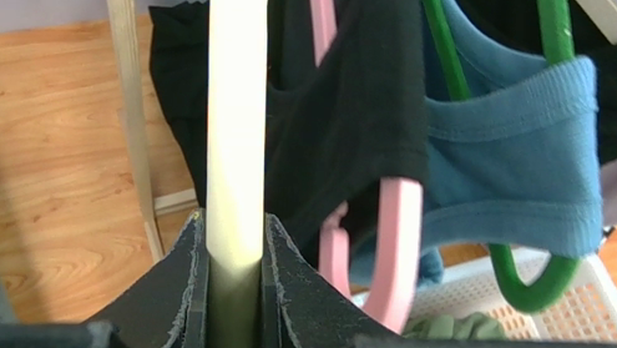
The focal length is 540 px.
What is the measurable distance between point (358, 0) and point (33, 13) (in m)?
0.617

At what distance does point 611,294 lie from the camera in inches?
23.42

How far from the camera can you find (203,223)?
0.123 m

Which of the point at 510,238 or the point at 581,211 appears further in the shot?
the point at 510,238

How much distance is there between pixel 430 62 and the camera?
309 millimetres

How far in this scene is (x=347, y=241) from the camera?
22.9 centimetres

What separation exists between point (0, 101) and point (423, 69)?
0.623 meters

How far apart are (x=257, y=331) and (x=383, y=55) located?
3.98 inches

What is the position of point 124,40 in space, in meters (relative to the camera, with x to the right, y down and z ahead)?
(-0.106, -0.076, 0.295)

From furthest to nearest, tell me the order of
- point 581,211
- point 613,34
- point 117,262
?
point 117,262, point 613,34, point 581,211

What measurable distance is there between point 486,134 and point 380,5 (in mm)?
100

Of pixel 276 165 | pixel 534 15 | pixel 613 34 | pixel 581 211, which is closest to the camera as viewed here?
pixel 581 211

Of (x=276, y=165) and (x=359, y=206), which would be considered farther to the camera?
(x=276, y=165)

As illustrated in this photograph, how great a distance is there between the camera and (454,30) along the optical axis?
29.7cm

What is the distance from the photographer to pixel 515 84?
9.03 inches

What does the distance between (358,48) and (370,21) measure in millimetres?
11

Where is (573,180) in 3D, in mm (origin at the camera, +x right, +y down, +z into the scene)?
(97, 2, 211)

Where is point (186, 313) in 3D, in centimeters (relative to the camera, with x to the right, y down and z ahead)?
(-1.8, 2.1, 7.9)

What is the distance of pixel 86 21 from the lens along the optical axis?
2.299 feet

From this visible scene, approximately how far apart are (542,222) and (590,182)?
0.024 metres

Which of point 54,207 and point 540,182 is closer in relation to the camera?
point 540,182

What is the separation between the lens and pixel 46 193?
0.599 meters

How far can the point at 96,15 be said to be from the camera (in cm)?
70.1
